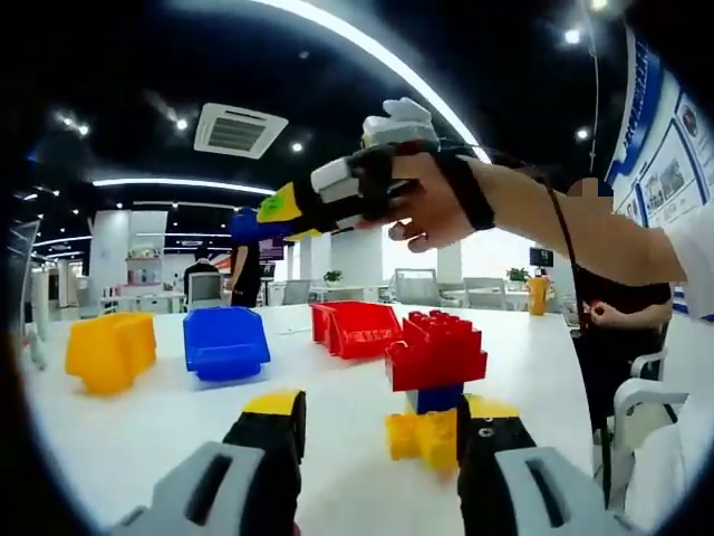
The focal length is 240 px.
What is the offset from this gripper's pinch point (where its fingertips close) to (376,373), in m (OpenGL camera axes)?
(0.008, -0.066, -0.178)

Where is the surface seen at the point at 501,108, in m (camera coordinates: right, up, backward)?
(1.464, 2.026, -1.799)

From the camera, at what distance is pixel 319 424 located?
0.582ft

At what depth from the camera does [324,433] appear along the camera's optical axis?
165 mm

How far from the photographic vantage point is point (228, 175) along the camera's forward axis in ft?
10.023

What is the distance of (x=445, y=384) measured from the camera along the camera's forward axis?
0.439ft

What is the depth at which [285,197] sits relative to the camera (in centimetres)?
17.9

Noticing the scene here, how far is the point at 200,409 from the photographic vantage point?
6.45 inches

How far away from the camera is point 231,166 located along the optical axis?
9.291 feet

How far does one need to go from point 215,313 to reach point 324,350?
0.212 meters

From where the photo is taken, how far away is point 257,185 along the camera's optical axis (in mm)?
3483

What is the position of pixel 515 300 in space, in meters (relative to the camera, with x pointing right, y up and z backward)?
(1.271, -0.124, -1.816)

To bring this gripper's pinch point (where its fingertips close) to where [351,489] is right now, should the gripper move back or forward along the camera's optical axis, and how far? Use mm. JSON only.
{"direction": "back", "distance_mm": 21}

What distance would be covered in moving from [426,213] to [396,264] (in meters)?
4.964

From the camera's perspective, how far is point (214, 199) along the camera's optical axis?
3805mm

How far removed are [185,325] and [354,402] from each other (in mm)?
230

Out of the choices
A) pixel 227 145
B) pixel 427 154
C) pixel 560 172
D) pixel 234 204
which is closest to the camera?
pixel 427 154

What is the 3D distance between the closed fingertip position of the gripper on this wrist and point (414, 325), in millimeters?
50

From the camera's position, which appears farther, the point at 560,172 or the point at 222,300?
the point at 560,172

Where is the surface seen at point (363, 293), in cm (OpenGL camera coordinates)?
(-18.3, -11.8, -447.6)

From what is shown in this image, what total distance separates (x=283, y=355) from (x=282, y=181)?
4200 mm

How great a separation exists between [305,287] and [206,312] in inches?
101.84

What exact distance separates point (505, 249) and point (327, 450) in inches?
184.00

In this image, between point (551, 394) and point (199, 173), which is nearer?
point (551, 394)

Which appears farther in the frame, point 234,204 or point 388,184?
point 234,204

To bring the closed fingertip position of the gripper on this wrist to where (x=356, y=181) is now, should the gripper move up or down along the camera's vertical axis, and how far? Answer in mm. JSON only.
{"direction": "up", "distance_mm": 133}

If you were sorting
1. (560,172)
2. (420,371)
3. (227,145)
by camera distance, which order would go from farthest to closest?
1. (560,172)
2. (227,145)
3. (420,371)
